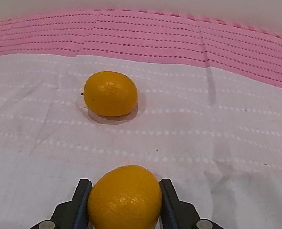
The estimated depth of the surface at (225, 64) from the camera is 8.9 inches.
The camera's distance to the surface at (97, 47) comes out to 9.5 inches.
The distance between the lens and the cloth at (230, 145) is 5.9 inches.
Looking through the camera, the surface at (4, 220) is about 4.0 inches away.
Depth comparison of the surface at (8, 93) and the surface at (200, 160): the farther is the surface at (8, 93).
A string stretched from the cloth at (230, 145) to the surface at (171, 100) would measure 2.4 inches.
The distance from the surface at (225, 64) to the surface at (4, 220) is 9.9 inches.
